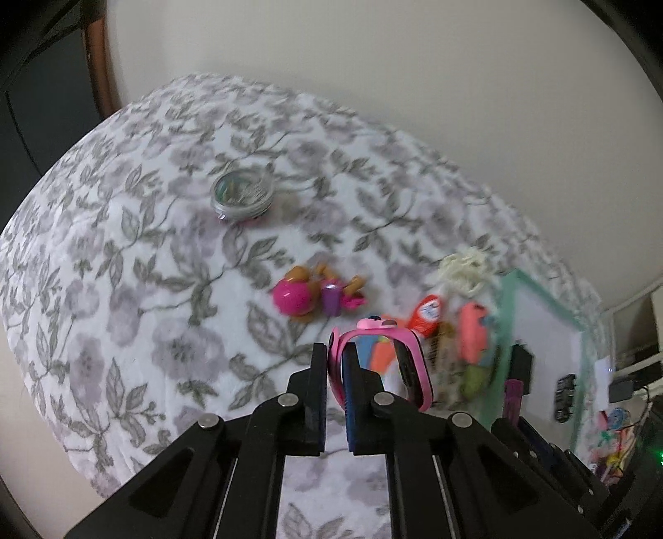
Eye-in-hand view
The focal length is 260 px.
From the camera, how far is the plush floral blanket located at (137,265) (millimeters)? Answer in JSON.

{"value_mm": 214}

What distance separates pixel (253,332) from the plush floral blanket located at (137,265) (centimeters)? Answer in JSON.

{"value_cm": 15.2}

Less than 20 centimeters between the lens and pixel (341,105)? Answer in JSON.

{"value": false}

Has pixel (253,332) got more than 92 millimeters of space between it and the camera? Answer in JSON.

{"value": true}

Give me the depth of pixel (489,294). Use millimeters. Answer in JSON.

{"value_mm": 287}

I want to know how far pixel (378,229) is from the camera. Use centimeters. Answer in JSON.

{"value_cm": 29.2}

